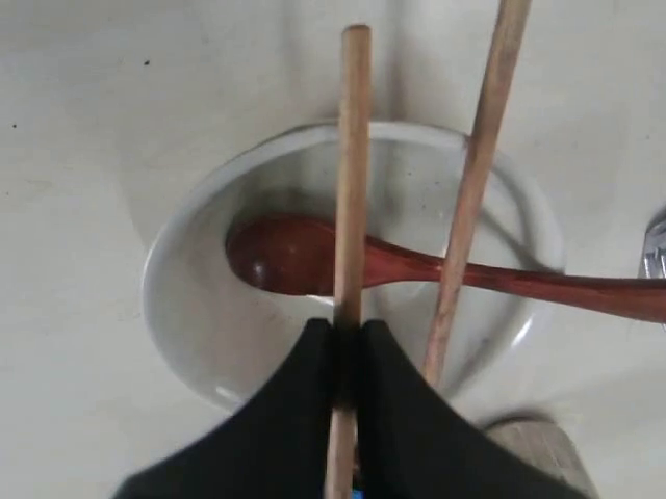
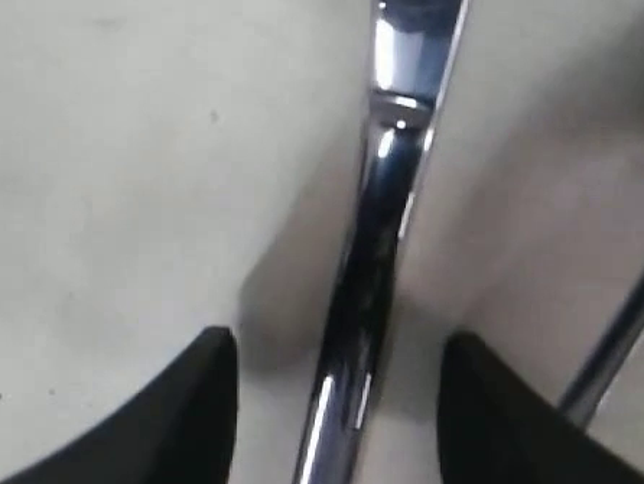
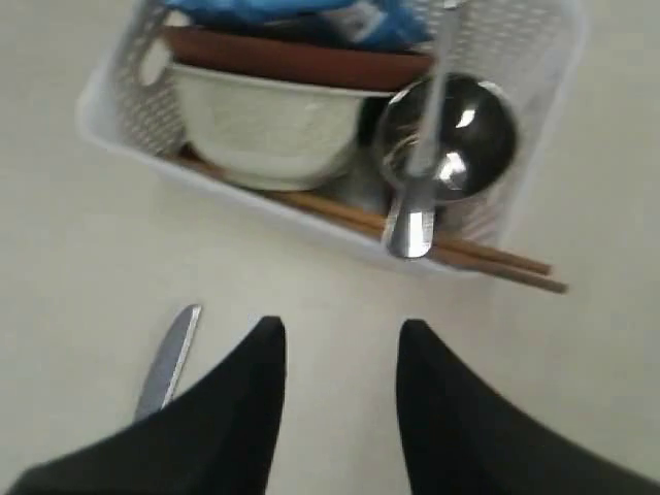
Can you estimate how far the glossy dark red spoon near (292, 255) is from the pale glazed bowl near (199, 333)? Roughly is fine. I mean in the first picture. 5 cm
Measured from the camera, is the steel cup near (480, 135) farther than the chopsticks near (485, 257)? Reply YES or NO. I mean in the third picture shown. YES
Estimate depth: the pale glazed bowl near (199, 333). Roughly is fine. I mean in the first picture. 19 cm
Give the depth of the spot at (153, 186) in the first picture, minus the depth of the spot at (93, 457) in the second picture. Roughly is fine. 11 cm
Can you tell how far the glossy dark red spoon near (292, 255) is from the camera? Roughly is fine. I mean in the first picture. 18 cm
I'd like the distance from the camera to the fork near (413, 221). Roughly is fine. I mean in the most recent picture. 22 cm
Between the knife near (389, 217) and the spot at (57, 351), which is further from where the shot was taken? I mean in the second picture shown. The spot at (57, 351)
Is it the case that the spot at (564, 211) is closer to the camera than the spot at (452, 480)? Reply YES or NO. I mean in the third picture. NO
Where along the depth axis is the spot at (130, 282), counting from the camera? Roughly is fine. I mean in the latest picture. 32 cm
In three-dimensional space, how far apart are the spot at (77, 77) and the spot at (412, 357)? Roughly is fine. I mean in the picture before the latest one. 7 cm
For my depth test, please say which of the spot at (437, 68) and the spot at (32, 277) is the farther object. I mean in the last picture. The spot at (32, 277)
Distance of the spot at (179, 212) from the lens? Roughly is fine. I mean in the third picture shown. 32 cm
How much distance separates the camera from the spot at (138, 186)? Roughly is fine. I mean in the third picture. 33 cm
